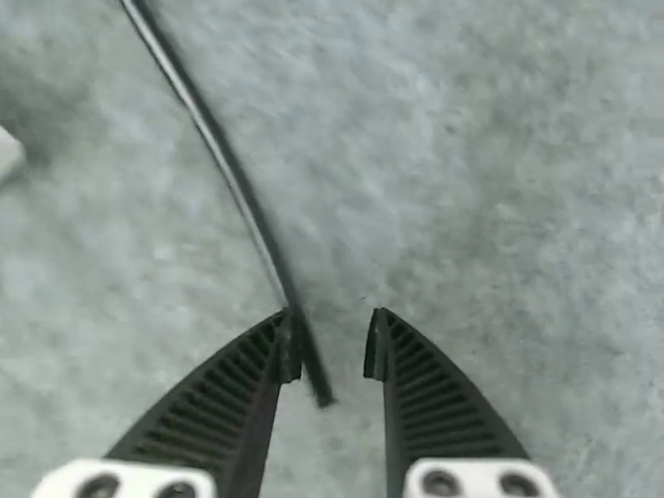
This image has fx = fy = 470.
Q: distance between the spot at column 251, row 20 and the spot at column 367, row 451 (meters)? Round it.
0.13 m

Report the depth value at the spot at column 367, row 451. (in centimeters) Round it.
15 cm

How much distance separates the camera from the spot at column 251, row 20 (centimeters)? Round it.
13 cm

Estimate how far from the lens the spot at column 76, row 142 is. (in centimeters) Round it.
12 cm

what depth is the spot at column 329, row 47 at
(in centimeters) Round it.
14 cm

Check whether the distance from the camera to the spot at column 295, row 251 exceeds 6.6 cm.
yes

